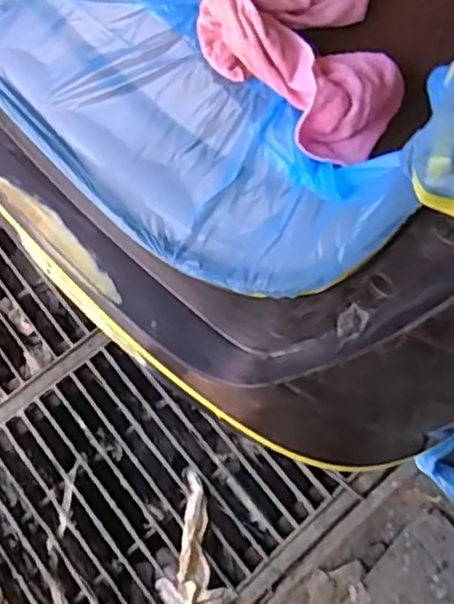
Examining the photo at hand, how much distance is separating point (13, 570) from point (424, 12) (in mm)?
1204

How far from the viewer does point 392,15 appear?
0.95 m

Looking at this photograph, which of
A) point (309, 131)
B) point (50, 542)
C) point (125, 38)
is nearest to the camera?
point (309, 131)

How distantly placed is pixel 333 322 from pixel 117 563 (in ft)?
2.74

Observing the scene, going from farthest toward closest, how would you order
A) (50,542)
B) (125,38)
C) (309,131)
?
(50,542) > (125,38) > (309,131)

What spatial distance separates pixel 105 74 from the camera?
0.85m

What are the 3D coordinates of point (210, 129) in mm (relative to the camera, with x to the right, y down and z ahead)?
(-22, -226, 827)

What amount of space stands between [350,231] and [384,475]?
90.1 cm

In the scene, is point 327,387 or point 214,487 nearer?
point 327,387

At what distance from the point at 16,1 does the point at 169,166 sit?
368 millimetres

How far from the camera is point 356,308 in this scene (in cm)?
66.3

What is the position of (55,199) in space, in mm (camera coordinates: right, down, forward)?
(-251, -151, 923)

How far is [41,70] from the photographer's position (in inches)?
35.42

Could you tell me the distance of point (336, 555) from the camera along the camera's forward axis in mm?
1343

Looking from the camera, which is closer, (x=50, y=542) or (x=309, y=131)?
(x=309, y=131)

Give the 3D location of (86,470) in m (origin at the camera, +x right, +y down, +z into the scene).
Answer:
(-0.284, 0.329, 1.344)

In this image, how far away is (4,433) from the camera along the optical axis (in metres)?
1.36

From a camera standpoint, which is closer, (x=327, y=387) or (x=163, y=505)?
(x=327, y=387)

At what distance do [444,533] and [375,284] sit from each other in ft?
3.18

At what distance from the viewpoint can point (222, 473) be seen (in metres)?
1.41

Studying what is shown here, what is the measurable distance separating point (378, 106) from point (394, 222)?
0.979 ft

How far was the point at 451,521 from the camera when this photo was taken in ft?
4.68

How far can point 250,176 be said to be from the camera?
0.81 m
